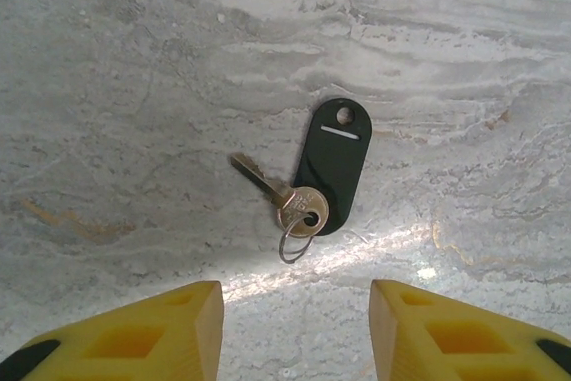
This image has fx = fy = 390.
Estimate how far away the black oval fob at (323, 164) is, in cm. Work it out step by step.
Actual size: about 2.2 cm
Opposite edges: (300, 158), (359, 174)
Size in the image = sqrt((359 - 300)^2 + (174 - 158)^2) = 61 px
Depth = focal length * actual size / size in the image = 390 * 2.2 / 61 = 14.1 cm
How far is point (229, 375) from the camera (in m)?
0.14
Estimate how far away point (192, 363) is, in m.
0.07
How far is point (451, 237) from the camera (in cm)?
15.5
